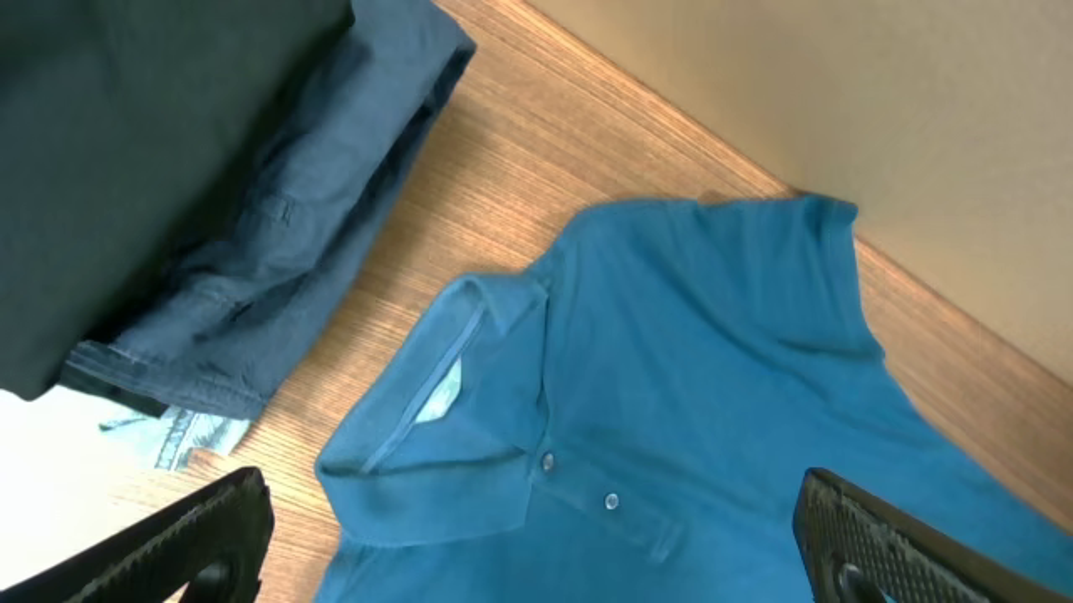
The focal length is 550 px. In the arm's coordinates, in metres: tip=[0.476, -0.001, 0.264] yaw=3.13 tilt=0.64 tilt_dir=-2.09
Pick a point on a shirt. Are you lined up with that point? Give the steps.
Shirt: at (704, 369)
Spot straight below the gripper: (391, 390)
Offset right in the image ≈ 0.242 m
Offset up in the image ≈ 0.013 m
Image right, in the arm's axes = (cos(yaw), sin(yaw)) = (cos(3.13), sin(3.13)) = (-1.000, 0.012)
Image up, in the arm's axes = (-sin(yaw), cos(yaw)) = (-0.012, -1.000)
Move = offset right × image right + offset up × image up = 0.242 × (-1.000, 0.012) + 0.013 × (-0.012, -1.000) = (-0.242, -0.010) m
Goal = tip + move = (0.476, -0.001) + (-0.242, -0.010) = (0.234, -0.011) m
Distance to move = √((-0.242)² + (-0.010)²) = 0.242 m
Lined up (within 0.02 m)? 0.242 ≥ 0.02, so no
